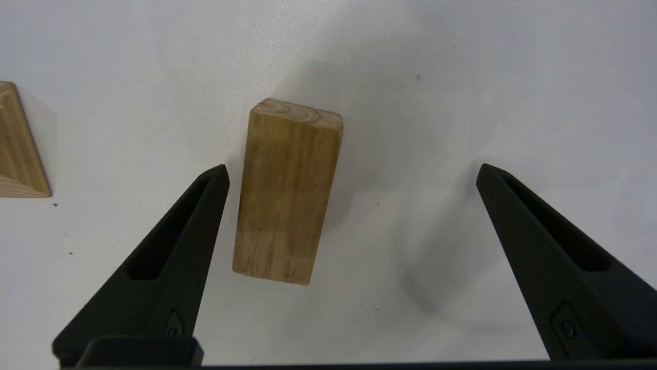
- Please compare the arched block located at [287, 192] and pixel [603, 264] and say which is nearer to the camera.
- Pixel [603, 264].
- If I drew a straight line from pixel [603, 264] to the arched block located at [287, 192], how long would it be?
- 0.086 m.
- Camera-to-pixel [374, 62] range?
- 0.120 m.
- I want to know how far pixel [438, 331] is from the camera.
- 0.169 m.
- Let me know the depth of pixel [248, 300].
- 0.162 m.
